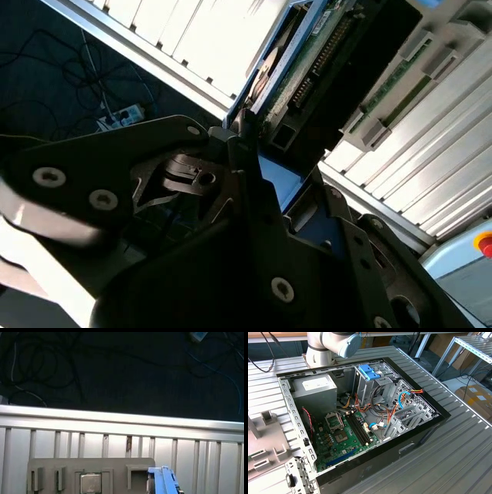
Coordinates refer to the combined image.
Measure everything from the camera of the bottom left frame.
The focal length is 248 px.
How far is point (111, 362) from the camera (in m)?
1.255
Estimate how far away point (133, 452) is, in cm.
42.7
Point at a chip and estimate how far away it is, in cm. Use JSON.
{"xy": [88, 484], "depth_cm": 40.1}
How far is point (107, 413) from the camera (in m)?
0.422
